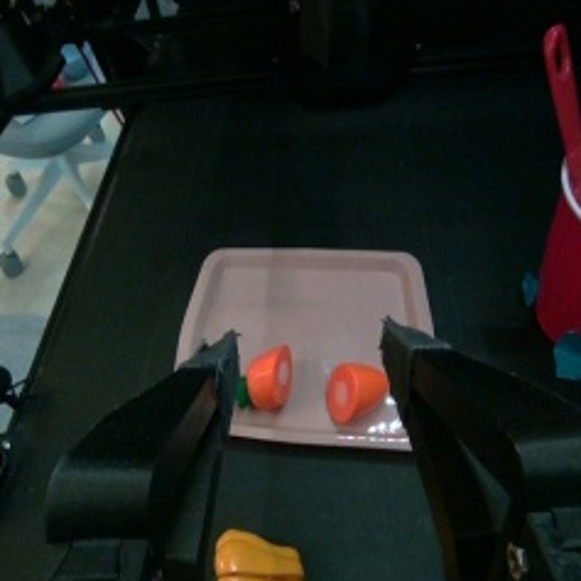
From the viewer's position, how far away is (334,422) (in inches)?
11.93

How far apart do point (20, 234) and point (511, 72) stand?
1655 mm

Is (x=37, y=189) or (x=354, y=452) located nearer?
(x=354, y=452)

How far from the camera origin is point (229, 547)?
0.779ft

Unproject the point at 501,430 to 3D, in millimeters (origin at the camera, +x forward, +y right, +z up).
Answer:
(75, 42, -21)

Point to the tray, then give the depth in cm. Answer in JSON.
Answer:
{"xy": [212, 305], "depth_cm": 37.5}

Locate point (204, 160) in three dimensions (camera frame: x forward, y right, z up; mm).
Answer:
(500, -111, 126)

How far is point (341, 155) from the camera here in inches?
18.75

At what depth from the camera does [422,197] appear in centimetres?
42.5

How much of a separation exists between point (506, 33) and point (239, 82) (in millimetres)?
399

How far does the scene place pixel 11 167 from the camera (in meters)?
1.68

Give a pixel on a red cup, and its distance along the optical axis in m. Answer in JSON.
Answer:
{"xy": [574, 243], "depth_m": 0.260}

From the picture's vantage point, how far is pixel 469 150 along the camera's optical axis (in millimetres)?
458

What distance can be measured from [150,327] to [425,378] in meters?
0.32

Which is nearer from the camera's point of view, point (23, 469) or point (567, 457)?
point (567, 457)

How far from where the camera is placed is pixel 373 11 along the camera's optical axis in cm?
50.9

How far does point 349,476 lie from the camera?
0.936 feet

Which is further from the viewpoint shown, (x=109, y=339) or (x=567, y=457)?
(x=109, y=339)

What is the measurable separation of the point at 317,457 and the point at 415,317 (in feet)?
0.42
